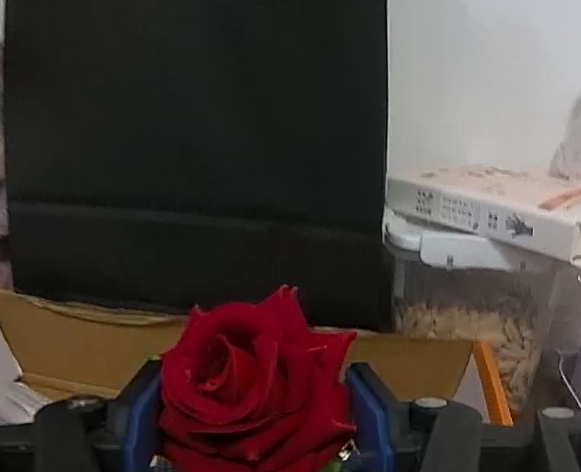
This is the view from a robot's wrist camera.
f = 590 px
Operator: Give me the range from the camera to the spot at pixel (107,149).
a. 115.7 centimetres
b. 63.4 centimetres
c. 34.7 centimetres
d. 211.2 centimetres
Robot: c
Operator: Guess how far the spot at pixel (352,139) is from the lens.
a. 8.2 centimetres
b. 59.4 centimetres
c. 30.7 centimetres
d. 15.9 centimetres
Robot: c
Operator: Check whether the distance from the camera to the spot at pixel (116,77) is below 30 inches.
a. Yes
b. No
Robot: a
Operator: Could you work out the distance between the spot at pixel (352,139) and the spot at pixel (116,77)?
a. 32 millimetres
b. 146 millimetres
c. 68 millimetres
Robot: b
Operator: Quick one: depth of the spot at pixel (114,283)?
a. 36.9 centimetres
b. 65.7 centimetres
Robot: a
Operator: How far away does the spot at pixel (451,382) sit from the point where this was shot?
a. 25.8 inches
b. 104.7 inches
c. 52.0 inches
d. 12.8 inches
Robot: d
